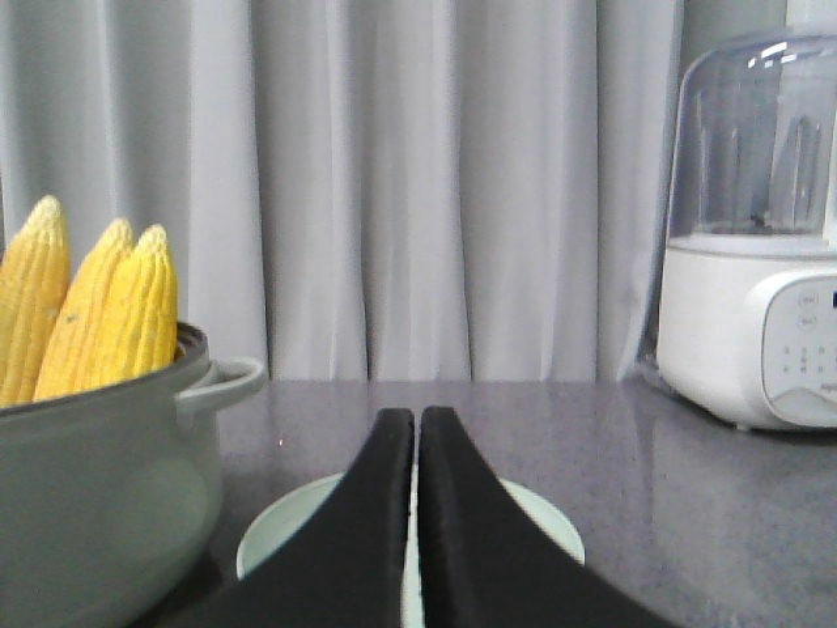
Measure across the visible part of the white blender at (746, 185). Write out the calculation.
Real size: about 37.1 cm
Opposite edges: (746, 39), (746, 427)
Apparent size = 427 - 39 = 388 px
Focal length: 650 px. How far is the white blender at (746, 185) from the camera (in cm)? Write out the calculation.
Distance from the camera = focal length * real size / apparent size = 650 * 37.1 / 388 = 62.2 cm
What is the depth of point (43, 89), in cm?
76.2
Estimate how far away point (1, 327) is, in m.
0.414
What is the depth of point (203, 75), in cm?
74.4
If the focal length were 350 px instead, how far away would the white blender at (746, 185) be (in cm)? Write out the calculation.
Distance from the camera = focal length * real size / apparent size = 350 * 37.1 / 388 = 33.5 cm
